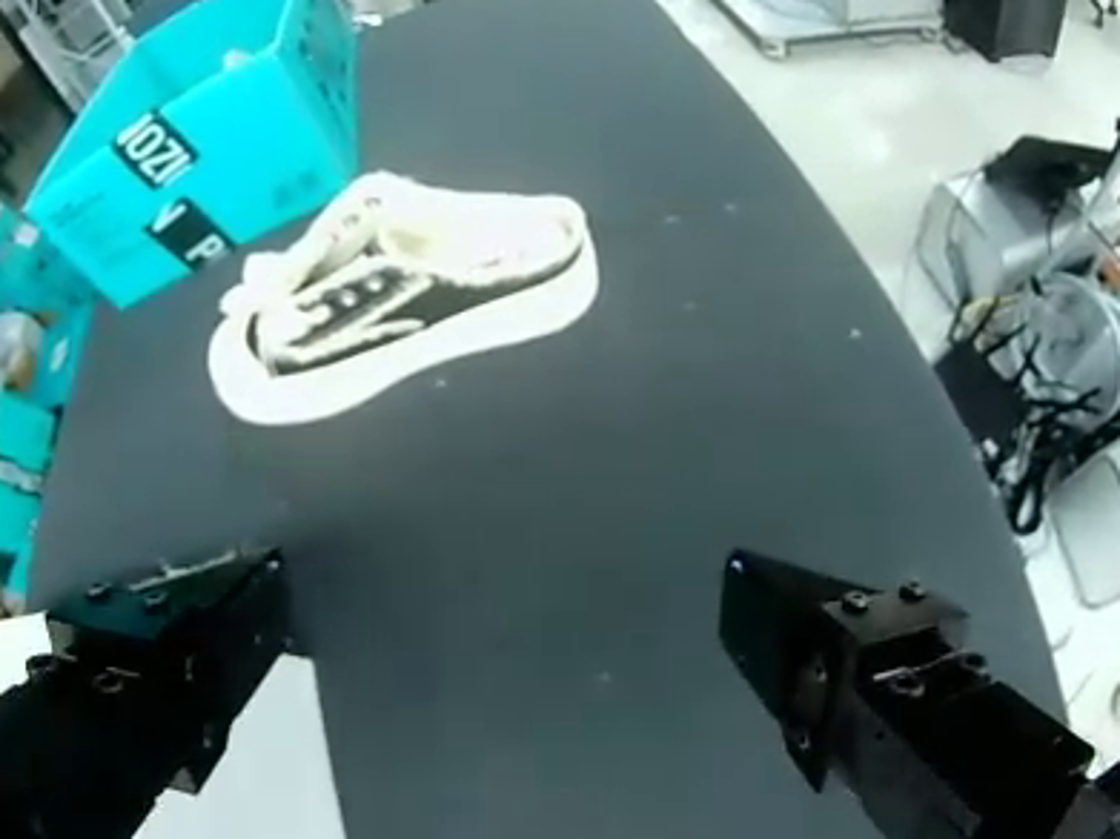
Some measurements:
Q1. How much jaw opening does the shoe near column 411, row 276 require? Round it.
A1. Maybe 12cm.

